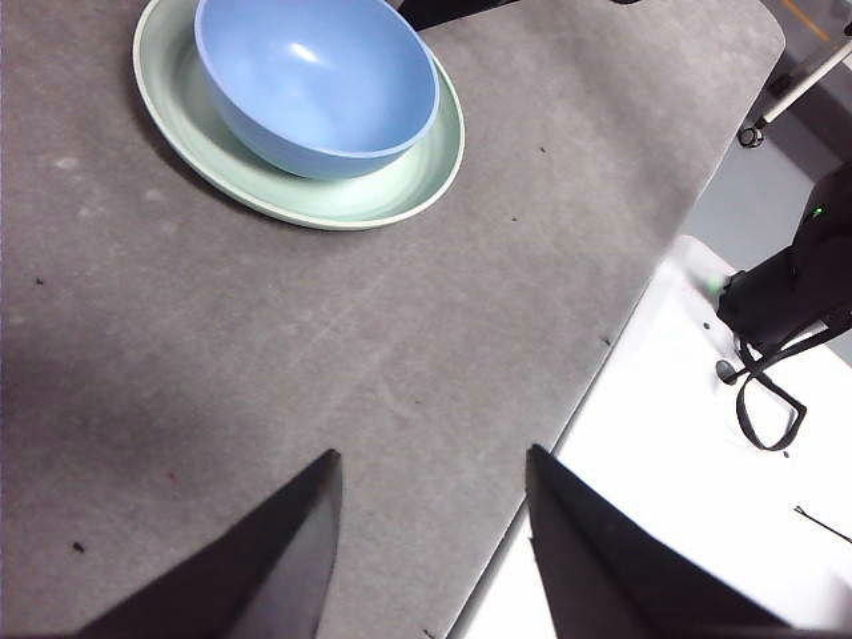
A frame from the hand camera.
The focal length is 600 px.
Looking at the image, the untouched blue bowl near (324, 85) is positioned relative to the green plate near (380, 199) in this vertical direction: up.
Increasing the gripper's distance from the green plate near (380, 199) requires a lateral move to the right.
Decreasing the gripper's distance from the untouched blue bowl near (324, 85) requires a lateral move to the left.
